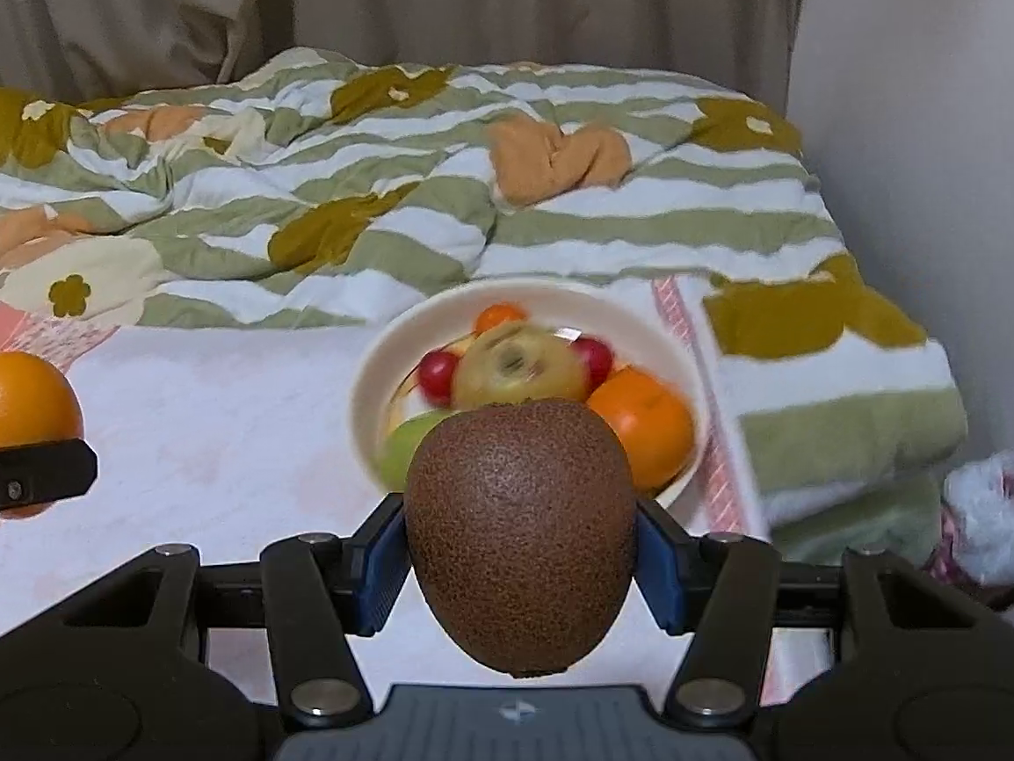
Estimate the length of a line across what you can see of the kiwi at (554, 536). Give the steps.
Actual size: about 4.3 cm
Endpoints: (410, 551), (635, 528)
Size in the image = sqrt((635 - 410)^2 + (551 - 528)^2) = 226 px
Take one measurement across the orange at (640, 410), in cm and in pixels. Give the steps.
Actual size: about 6.0 cm
Endpoints: (617, 371), (677, 473)
Size in the image = sqrt((677 - 617)^2 + (473 - 371)^2) = 118 px
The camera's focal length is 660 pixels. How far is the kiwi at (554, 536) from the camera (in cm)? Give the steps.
Depth = focal length * actual size / size in the image = 660 * 4.3 / 226 = 12.6 cm
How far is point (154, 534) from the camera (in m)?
0.327
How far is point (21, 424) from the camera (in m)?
0.163
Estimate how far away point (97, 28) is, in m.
1.123
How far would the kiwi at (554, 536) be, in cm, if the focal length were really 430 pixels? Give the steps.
Depth = focal length * actual size / size in the image = 430 * 4.3 / 226 = 8.2 cm
